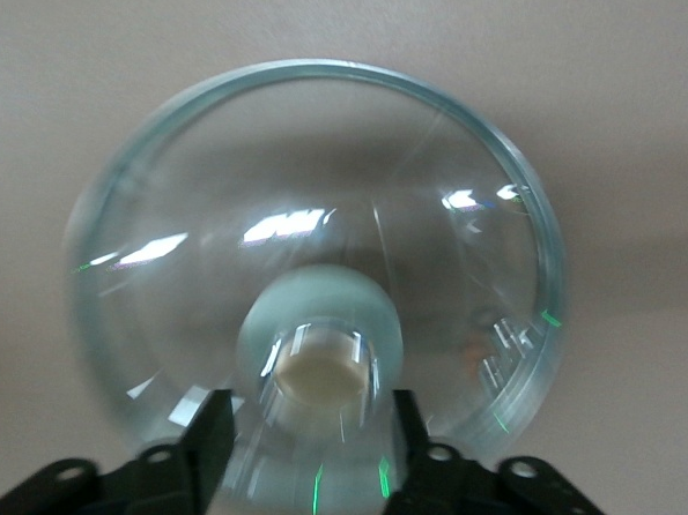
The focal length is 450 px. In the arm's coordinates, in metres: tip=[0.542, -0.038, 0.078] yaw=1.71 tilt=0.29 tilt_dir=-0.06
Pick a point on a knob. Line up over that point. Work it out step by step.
Knob: pixel (325, 365)
Spot straight below the gripper: (311, 412)
Offset right in the picture ~ 0.004 m
Offset up in the picture ~ 0.016 m
Picture right, in the arm's axes = (cos(yaw), sin(yaw)) = (cos(1.71), sin(1.71)) = (-0.139, 0.990)
Picture up, in the arm's axes = (-sin(yaw), cos(yaw)) = (-0.990, -0.139)
Move = offset right * picture right + offset up * picture up = 0.004 * (-0.139, 0.990) + 0.016 * (-0.990, -0.139) = (-0.016, 0.002) m
Target = tip + move = (0.542, -0.038) + (-0.016, 0.002) = (0.526, -0.036) m
Distance to move = sqrt((-0.016)**2 + 0.002**2) = 0.016 m
Lined up before moving (within 0.02 m)? 0.016 < 0.02, so yes
